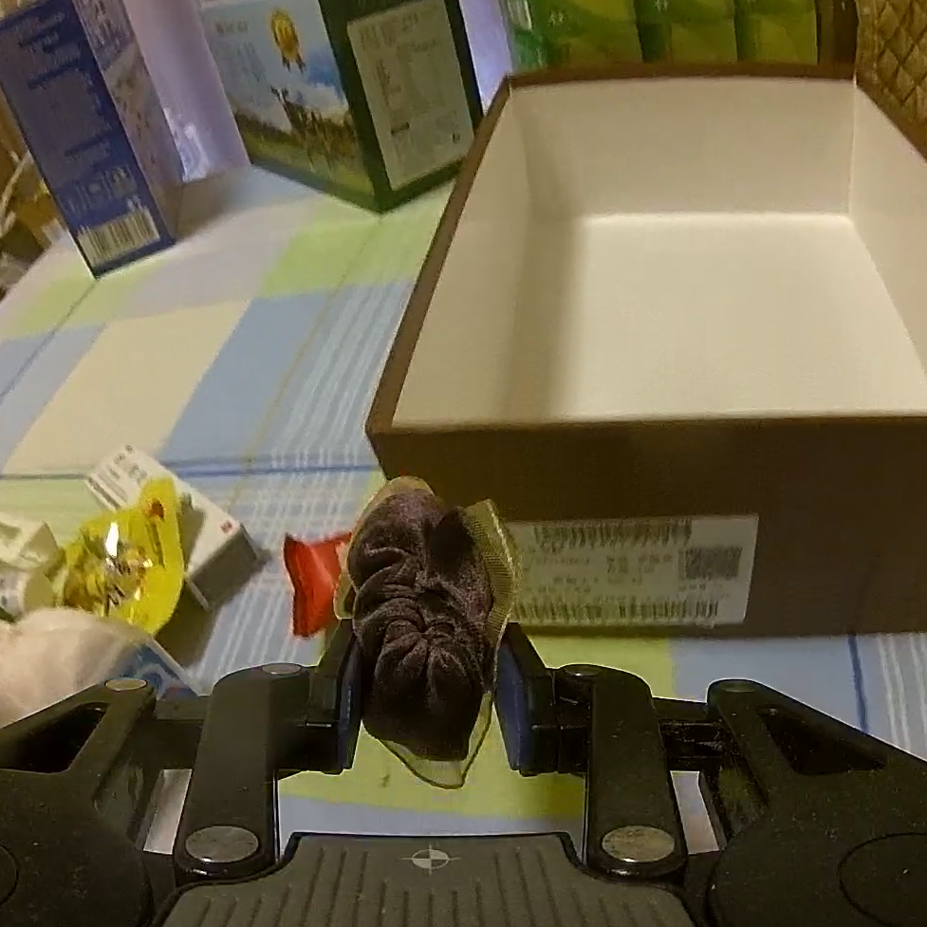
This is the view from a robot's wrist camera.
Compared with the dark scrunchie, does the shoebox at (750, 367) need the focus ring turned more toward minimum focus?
No
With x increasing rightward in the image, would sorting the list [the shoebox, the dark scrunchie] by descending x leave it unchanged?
Yes
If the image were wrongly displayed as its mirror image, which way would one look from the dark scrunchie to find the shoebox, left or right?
Left
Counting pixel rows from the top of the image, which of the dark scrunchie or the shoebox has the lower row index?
The shoebox
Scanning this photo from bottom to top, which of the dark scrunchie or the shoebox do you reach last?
The shoebox
